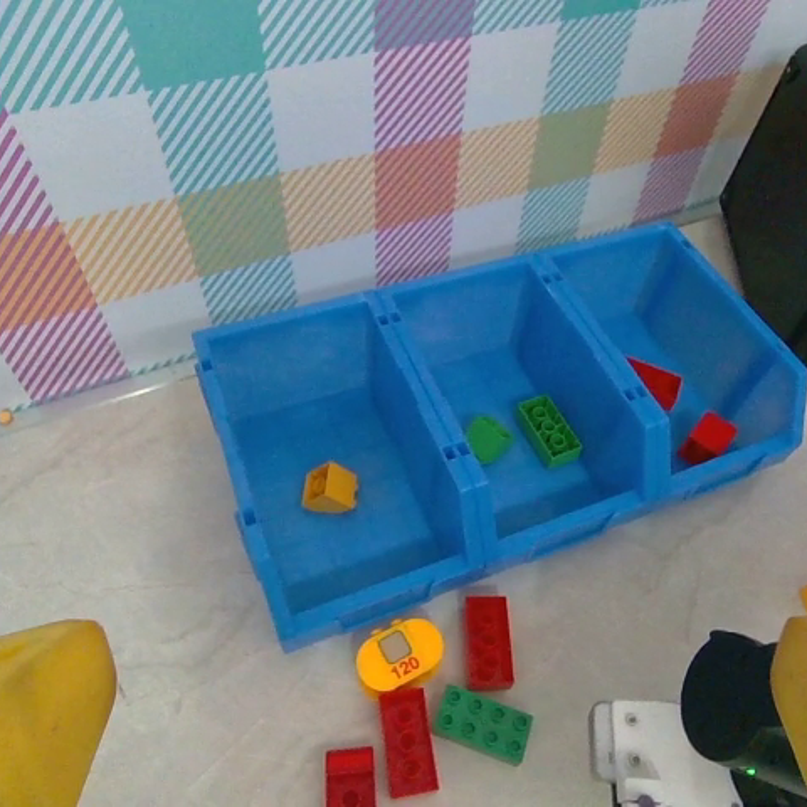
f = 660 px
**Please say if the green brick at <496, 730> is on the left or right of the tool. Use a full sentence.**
The green brick at <496, 730> lies to the gripper's right.

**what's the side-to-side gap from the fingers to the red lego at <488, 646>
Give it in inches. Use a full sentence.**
In the left-right direction, the red lego at <488, 646> is displaced from the claw by 1.5 in to the right.

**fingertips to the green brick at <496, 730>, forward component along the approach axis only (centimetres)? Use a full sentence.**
The fingertips would draw level with the green brick at <496, 730> after a forward move of 23.8 cm.

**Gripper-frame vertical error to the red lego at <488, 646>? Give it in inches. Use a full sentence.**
The gripper's vertical error to the red lego at <488, 646>, expressed in its own frame, is 11.6 in down.

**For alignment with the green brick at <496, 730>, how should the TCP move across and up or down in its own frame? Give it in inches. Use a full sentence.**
The sideways and vertical offset from the gripper's axis to the green brick at <496, 730> is 1.6 in to the right and 12.8 in down.

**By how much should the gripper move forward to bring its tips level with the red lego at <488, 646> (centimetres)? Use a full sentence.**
The forward distance from the fingertips along the gripper's pointing direction to the red lego at <488, 646> is 28.6 cm.

